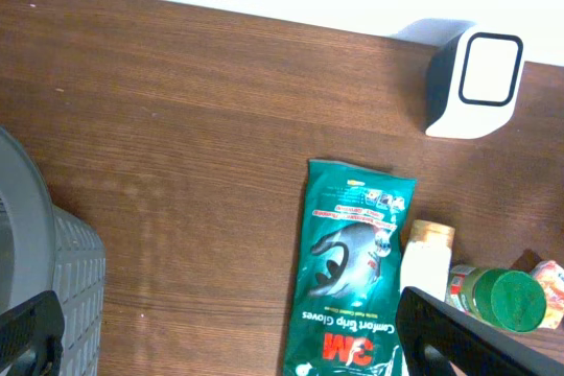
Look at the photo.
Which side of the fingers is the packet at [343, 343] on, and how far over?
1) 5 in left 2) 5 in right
2
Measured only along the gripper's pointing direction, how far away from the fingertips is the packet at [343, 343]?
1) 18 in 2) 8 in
2
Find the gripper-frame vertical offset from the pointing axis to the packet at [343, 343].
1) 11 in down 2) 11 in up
1
